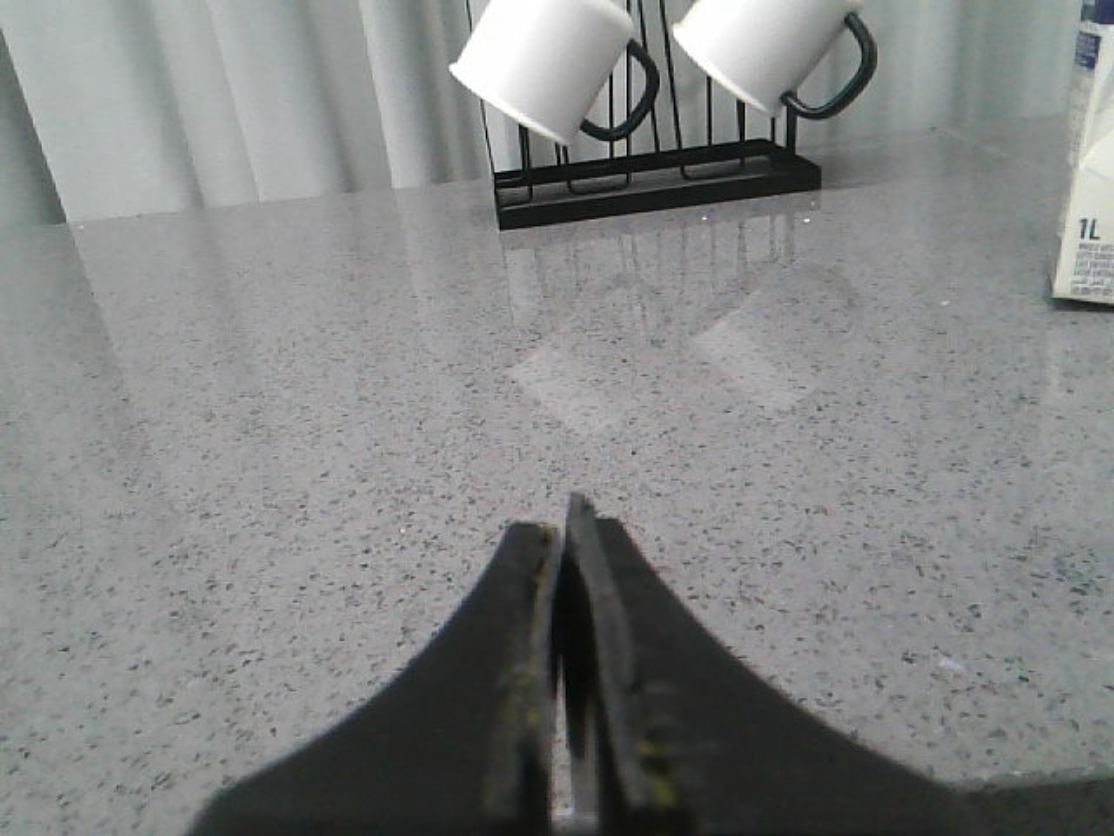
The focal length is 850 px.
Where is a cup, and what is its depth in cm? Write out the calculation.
Location: (759, 47)
Opposite edges: (693, 60), (876, 60)
Size in the image = 876 - 693 = 183 px
True size ≈ 10.9 cm
Depth = focal length * true size / size in the image = 850 * 10.9 / 183 = 50.6 cm
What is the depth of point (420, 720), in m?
0.07
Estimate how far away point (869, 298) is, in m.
0.40
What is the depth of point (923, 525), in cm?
24.3
